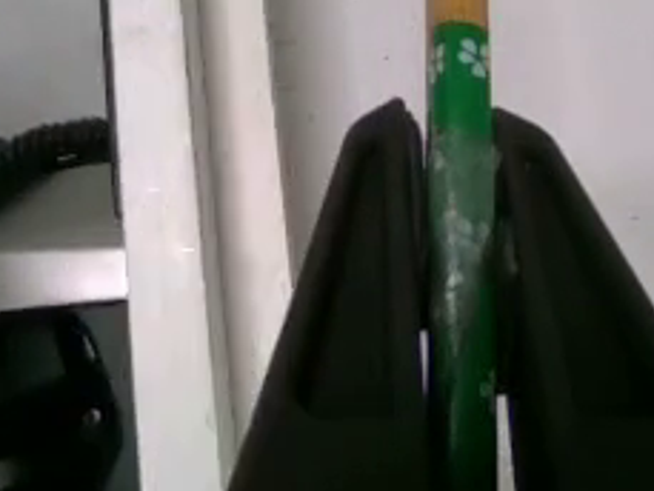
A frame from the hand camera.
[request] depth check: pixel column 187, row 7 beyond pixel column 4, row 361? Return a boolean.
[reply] false
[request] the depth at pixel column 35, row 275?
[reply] 53.0 cm
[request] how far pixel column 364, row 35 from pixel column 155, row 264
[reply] 21.2 cm
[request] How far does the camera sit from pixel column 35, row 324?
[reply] 53.9 cm
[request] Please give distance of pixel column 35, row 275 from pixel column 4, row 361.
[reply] 5.0 cm
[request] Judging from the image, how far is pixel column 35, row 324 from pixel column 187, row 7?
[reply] 35.3 cm
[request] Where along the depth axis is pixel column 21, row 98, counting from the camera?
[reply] 74.6 cm
